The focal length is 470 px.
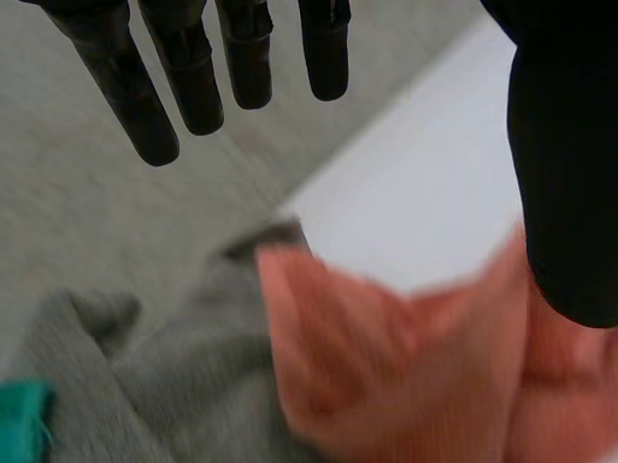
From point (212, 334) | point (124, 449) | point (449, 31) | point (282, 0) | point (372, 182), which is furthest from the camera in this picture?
point (449, 31)

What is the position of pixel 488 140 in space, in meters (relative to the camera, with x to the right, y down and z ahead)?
(0.183, -0.093, 0.473)

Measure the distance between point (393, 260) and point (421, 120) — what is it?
1.013 ft

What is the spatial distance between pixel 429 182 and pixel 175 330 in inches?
12.67

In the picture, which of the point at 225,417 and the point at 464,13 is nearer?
the point at 225,417

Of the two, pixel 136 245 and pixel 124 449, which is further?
pixel 136 245

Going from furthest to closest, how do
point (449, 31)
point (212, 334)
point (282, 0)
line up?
point (449, 31), point (282, 0), point (212, 334)

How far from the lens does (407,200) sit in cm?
48.2

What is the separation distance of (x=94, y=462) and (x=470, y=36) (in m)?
0.87

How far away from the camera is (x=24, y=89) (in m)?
0.58

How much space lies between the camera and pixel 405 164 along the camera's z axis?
1.841 ft

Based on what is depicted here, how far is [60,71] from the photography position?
59.7 cm

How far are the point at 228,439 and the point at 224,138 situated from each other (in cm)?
54.5

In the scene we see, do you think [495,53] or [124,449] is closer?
[124,449]

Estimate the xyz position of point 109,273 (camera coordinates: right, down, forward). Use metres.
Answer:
(-0.266, 0.057, 0.642)

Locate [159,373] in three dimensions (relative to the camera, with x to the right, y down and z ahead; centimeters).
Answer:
(-7.1, 6.8, 22.6)

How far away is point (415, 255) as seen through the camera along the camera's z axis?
0.40m

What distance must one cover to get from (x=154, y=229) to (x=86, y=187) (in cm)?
10.0

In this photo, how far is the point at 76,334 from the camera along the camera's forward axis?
242 mm

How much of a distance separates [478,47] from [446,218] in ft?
1.54

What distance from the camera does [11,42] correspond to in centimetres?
57.3

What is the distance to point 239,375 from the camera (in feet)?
0.76

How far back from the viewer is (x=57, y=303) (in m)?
0.26
